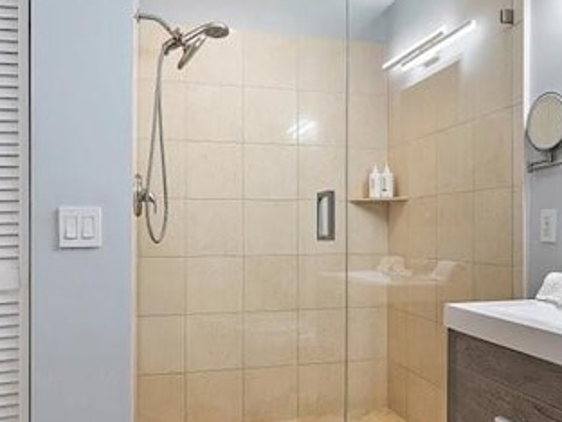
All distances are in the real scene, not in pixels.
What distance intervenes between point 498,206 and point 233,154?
1031mm

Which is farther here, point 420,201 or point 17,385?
point 420,201

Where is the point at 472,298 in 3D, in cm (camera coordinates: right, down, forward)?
(75, 34, 224)

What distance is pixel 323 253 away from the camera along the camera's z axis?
220 centimetres

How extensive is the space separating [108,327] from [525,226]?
1.52 m

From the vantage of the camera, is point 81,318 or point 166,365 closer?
point 81,318

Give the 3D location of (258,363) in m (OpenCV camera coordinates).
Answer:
(-0.09, 0.58, 2.18)

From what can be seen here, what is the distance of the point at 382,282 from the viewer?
225 centimetres

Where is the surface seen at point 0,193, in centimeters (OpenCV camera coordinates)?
(-78, -5, 160)

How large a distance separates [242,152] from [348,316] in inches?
29.8

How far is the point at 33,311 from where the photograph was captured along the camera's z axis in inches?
62.7

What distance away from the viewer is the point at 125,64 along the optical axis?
168cm

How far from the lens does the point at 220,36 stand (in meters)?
2.11

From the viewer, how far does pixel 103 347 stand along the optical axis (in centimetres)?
164

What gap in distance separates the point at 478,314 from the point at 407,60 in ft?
3.68

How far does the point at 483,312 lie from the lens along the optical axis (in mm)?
1533

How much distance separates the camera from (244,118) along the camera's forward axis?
2.17m

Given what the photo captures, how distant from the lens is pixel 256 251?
216 cm

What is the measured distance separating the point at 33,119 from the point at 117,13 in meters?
0.39

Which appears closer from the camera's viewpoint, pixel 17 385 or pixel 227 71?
pixel 17 385

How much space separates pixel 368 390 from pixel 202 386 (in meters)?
0.65
